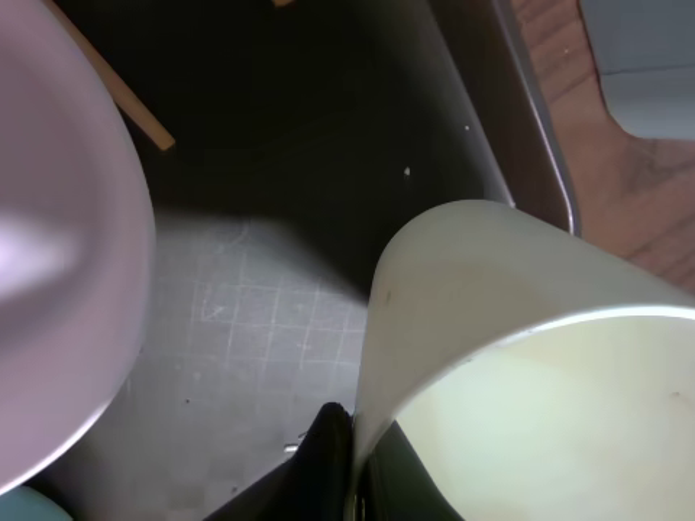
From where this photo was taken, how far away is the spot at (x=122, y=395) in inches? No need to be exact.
6in.
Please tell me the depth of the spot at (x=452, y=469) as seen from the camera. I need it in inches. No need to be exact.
Estimated at 5in.
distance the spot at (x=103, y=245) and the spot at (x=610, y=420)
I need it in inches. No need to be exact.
Just about 5in.
